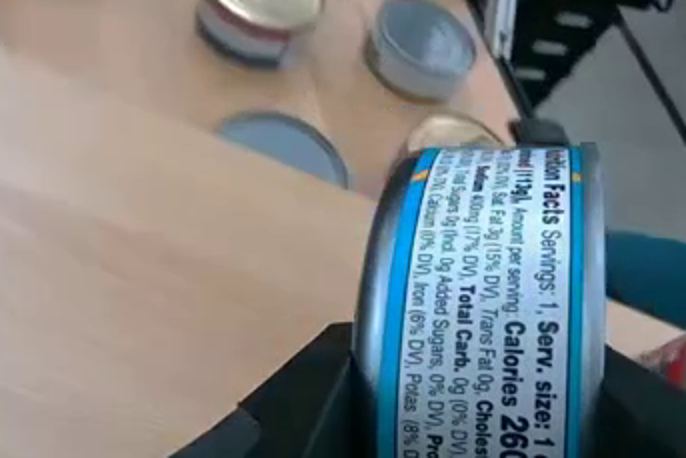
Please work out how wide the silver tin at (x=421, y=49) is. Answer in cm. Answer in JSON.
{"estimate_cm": 8.3}
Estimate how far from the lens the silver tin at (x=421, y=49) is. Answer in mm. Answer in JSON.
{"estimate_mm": 506}
